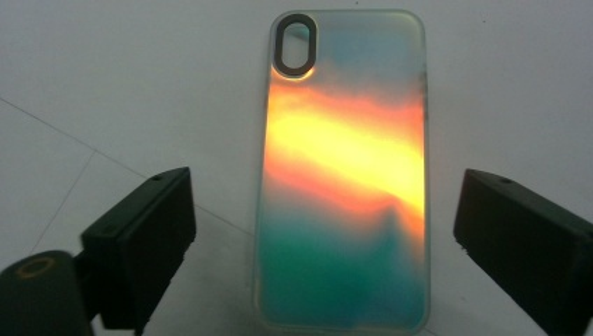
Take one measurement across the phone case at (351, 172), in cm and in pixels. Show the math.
Physical size ≈ 7.7 cm
Edges: (260, 172), (427, 172)
Size in pixels = 427 - 260 = 167 px
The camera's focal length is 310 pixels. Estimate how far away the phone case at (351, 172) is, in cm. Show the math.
Distance from the camera = focal length · physical size / size in pixels = 310 · 7.7 / 167 = 14.3 cm
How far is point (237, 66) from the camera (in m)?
0.16
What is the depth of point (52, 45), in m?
0.16
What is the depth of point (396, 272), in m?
0.13
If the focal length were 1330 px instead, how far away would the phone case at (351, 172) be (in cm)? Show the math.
Distance from the camera = focal length · physical size / size in pixels = 1330 · 7.7 / 167 = 61.3 cm
